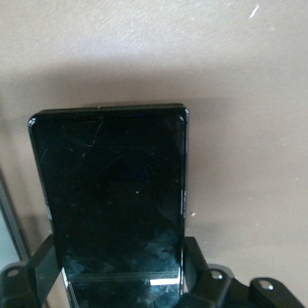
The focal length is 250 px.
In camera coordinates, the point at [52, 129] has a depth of 4 inches.
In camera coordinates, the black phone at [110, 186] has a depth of 5 inches.
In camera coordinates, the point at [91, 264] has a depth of 5 inches.
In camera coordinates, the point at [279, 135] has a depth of 5 inches.
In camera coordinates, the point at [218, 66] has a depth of 5 inches.
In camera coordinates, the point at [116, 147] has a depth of 4 inches.
